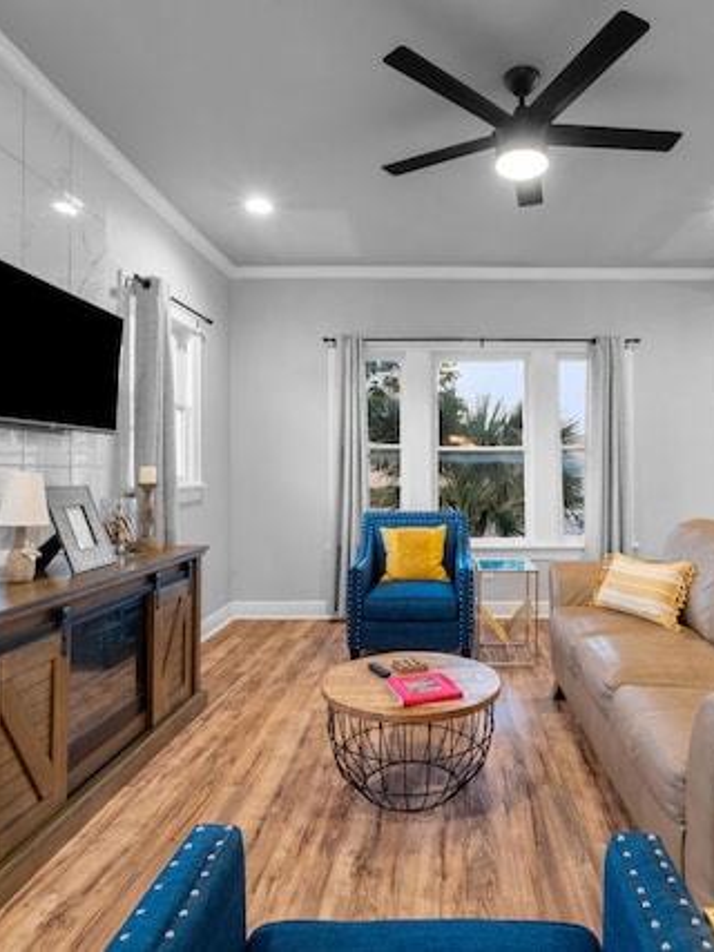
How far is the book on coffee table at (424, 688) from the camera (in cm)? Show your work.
Opposite edges: (391, 692), (457, 684)
Actual size ≈ 22.7 cm
Apparent size = √((457 − 391)² + (692 − 684)²) = 66 px
Focal length ≈ 610 px
Depth = focal length × actual size / apparent size = 610 × 22.7 / 66 = 209.8 cm
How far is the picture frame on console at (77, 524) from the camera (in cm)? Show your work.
Opposite edges: (66, 486), (92, 570)
Actual size ≈ 35.0 cm
Apparent size = √((92 − 66)² + (570 − 486)²) = 88 px
Depth = focal length × actual size / apparent size = 610 × 35.0 / 88 = 242.6 cm
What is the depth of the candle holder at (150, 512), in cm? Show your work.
Opposite edges: (150, 483), (150, 549)
Actual size ≈ 32.9 cm
Apparent size = 549 − 483 = 66 px
Depth = focal length × actual size / apparent size = 610 × 32.9 / 66 = 304.1 cm
